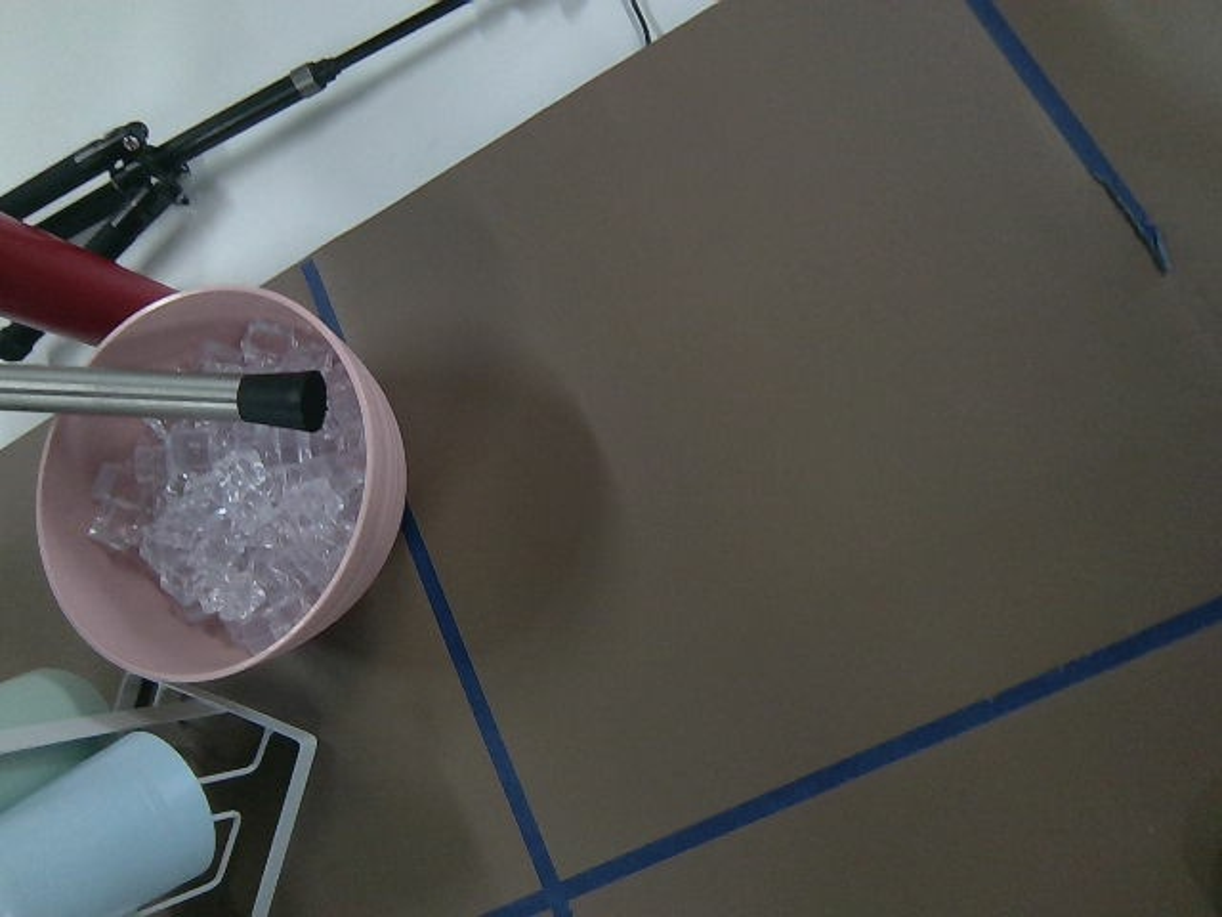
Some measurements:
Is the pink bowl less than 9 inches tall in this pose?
Yes.
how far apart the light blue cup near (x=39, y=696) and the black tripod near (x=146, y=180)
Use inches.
Just about 16.5 inches.
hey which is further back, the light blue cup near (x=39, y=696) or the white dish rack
I think the white dish rack.
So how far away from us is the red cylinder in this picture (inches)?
The red cylinder sits about 19.4 inches away.
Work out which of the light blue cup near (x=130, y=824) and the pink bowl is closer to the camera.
It's the light blue cup.
